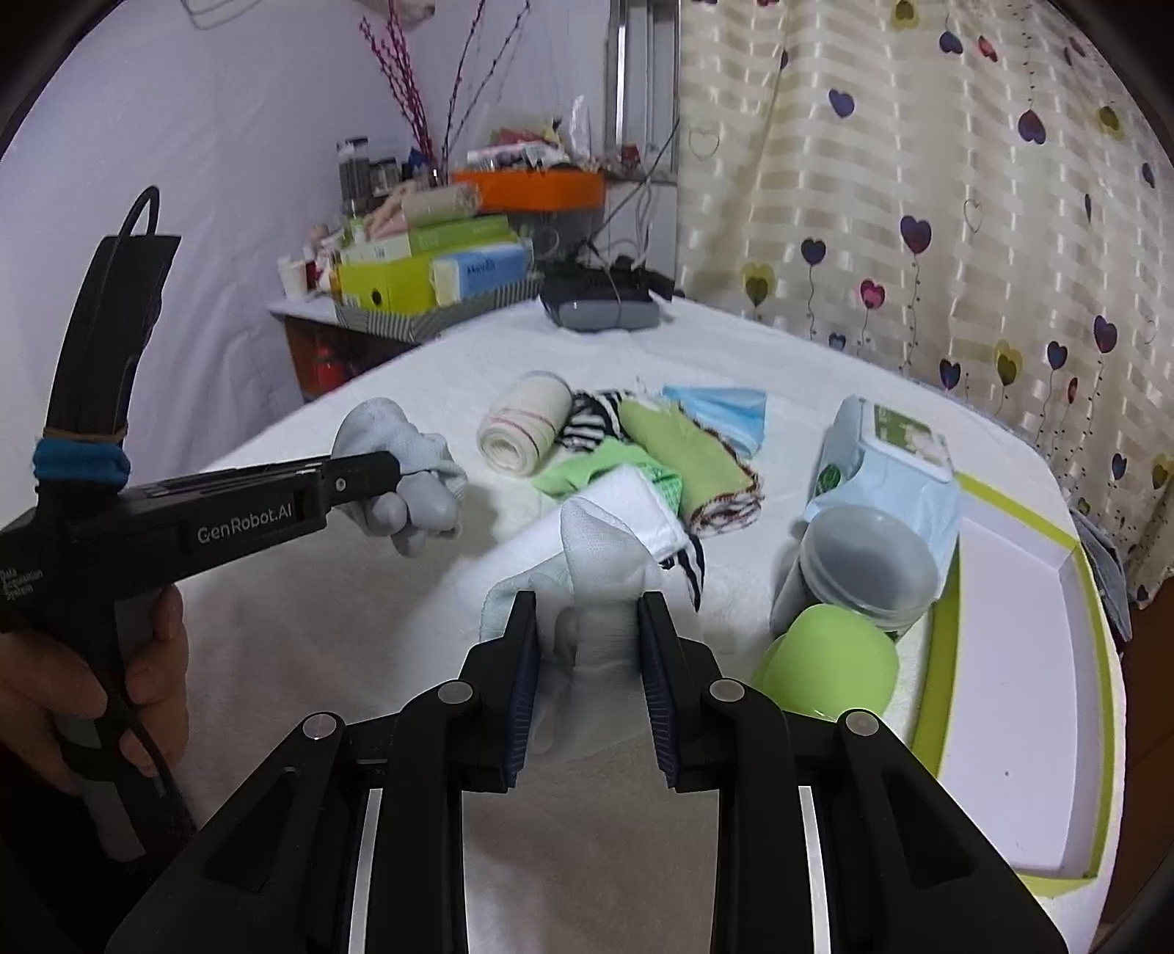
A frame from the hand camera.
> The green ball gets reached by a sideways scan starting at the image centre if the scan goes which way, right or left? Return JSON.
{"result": "right"}
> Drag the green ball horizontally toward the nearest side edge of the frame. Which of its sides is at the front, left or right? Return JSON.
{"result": "right"}
